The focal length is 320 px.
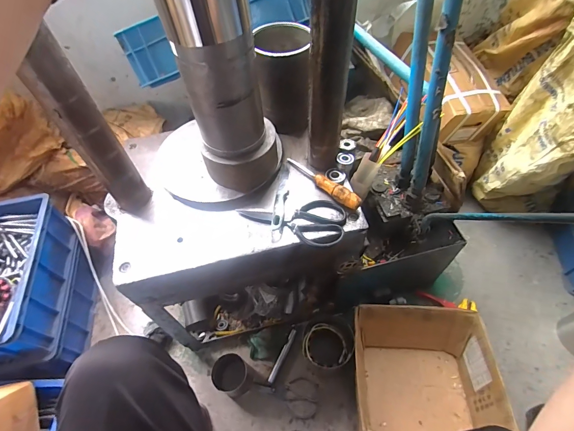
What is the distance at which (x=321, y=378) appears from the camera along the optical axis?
2.767 feet

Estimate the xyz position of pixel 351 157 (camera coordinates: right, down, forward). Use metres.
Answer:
(0.133, -0.119, 0.652)

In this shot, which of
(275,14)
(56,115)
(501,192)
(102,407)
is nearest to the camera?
(102,407)

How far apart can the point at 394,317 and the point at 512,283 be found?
1.560 feet

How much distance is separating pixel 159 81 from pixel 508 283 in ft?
3.820

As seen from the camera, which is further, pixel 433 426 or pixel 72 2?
pixel 72 2

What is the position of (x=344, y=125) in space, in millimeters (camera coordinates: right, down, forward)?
(152, -236, 831)

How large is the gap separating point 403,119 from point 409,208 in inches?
7.57

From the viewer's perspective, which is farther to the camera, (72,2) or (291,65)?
(72,2)

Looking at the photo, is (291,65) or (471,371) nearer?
(291,65)

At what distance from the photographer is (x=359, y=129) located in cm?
82.2

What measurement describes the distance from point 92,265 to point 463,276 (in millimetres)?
1178

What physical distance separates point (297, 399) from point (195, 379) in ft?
0.930

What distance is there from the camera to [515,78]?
1.023 meters

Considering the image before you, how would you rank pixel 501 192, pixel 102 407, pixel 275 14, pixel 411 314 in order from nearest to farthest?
pixel 102 407, pixel 275 14, pixel 411 314, pixel 501 192

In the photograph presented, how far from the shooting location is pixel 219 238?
59.0cm

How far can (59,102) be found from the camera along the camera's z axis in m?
0.439

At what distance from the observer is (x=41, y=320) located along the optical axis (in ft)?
2.511

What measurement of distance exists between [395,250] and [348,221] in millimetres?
236

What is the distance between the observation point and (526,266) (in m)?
1.026

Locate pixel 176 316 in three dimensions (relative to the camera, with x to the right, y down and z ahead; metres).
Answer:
(-0.336, 0.309, 0.966)

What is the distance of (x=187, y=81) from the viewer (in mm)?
472

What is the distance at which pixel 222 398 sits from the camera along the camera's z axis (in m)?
0.830
